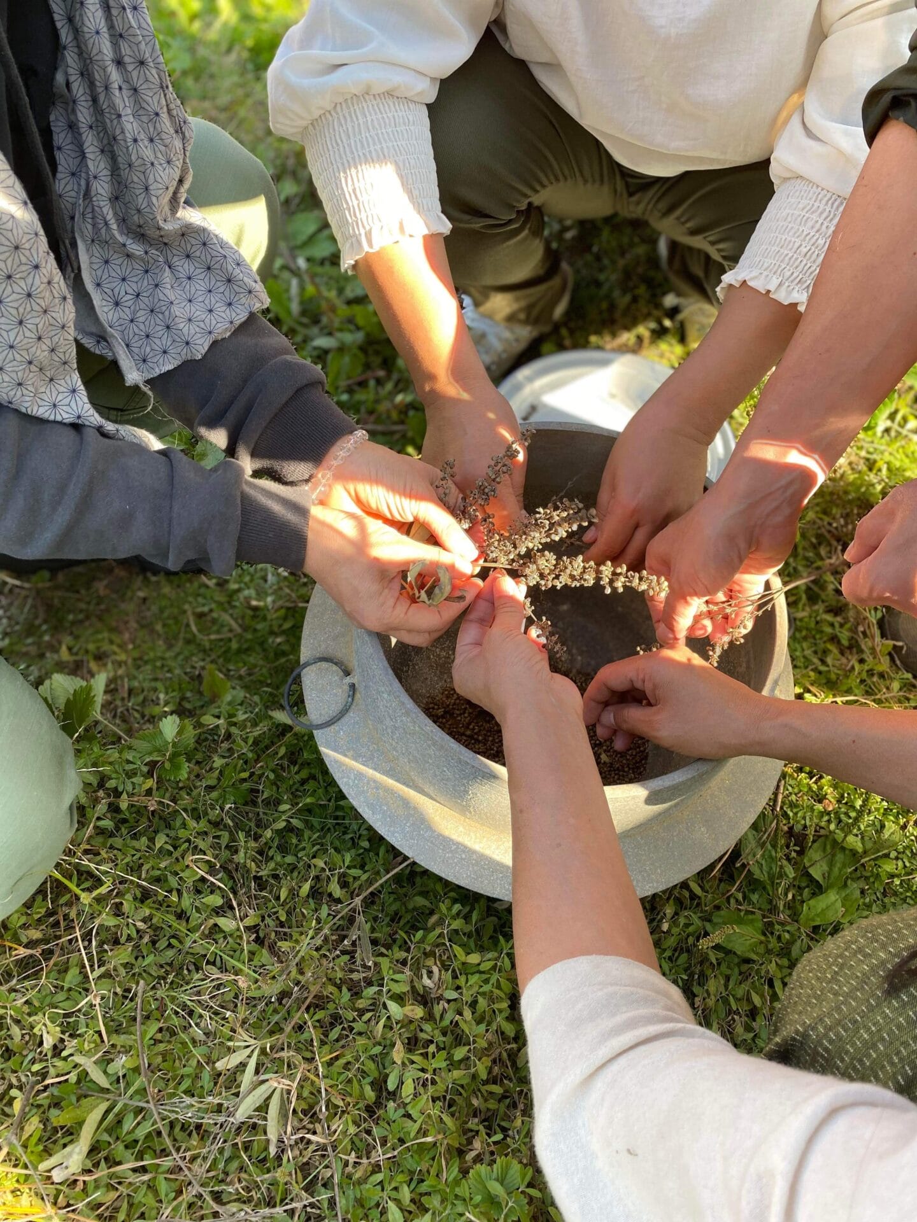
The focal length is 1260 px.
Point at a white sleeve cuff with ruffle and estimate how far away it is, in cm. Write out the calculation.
Location: (374, 172)
Edges: (361, 94), (388, 244)
Size in the image = √((388 − 361)² + (244 − 94)²) = 152 px
True size ≈ 11.1 cm
Distance = focal length × true size ÷ size in the image = 1260 × 11.1 ÷ 152 = 92.0 cm
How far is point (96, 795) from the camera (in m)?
1.039
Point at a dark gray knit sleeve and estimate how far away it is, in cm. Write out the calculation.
Location: (257, 402)
Edges: (179, 366), (333, 443)
Size in the image = √((333 − 179)² + (443 − 366)²) = 172 px
True size ≈ 12.8 cm
Distance = focal length × true size ÷ size in the image = 1260 × 12.8 ÷ 172 = 93.8 cm
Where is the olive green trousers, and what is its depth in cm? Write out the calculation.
Location: (564, 181)
Edges: (434, 152), (745, 247)
Size in the image = √((745 − 434)² + (247 − 152)²) = 325 px
True size ≈ 27.1 cm
Distance = focal length × true size ÷ size in the image = 1260 × 27.1 ÷ 325 = 105.1 cm
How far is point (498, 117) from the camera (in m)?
0.995
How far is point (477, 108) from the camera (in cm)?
99.2
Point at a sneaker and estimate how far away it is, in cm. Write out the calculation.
Location: (507, 334)
Edges: (477, 350), (572, 291)
Size in the image = √((572 − 477)² + (350 − 291)²) = 112 px
True size ≈ 11.5 cm
Distance = focal length × true size ÷ size in the image = 1260 × 11.5 ÷ 112 = 129.4 cm
